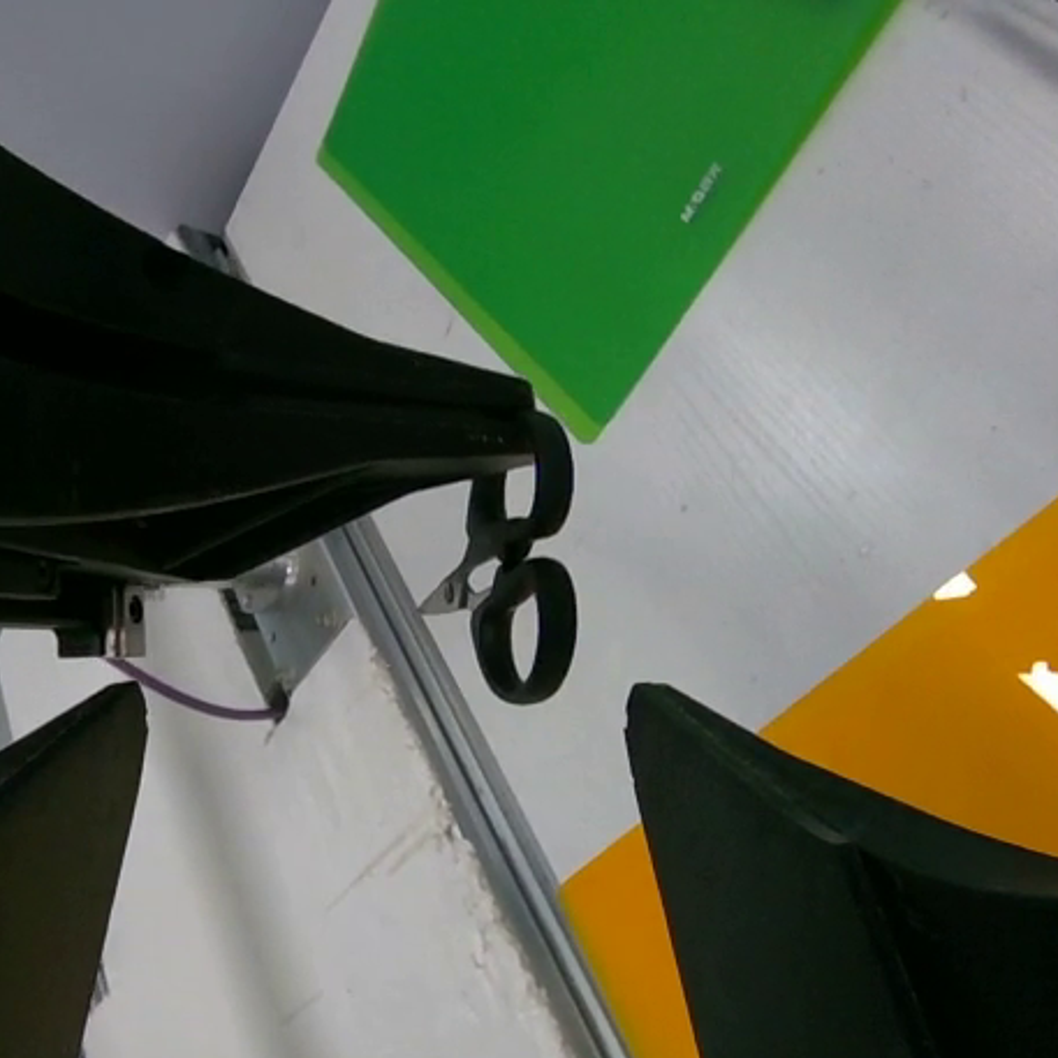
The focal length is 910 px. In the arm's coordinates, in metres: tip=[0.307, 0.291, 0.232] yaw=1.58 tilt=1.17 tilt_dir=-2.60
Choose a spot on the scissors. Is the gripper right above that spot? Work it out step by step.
Scissors: at (519, 598)
Where the gripper would land: (539, 693)
Gap right in the image ≈ -0.009 m
Gap up in the image ≈ 0.019 m
Image right, in the arm's axes = (cos(yaw), sin(yaw)) = (cos(1.58), sin(1.58)) = (-0.009, 1.000)
Image up, in the arm's axes = (-sin(yaw), cos(yaw)) = (-1.000, -0.009)
Move = gap right × image right + gap up × image up = -0.009 × (-0.009, 1.000) + 0.019 × (-1.000, -0.009) = (-0.019, -0.009) m
Goal = tip + move = (0.307, 0.291) + (-0.019, -0.009) = (0.288, 0.282) m
Distance to move = √((-0.019)² + (-0.009)²) = 0.021 m
Lined up (within 0.02 m)? 0.021 ≥ 0.02, so no
